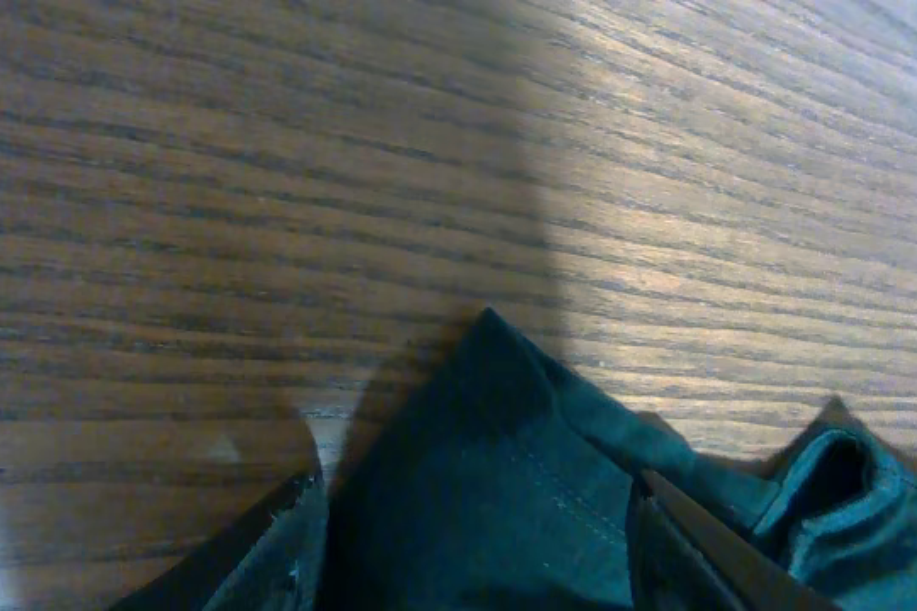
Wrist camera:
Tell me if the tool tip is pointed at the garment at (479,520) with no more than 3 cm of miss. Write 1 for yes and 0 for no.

1

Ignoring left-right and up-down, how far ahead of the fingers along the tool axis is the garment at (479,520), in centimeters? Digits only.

1.1

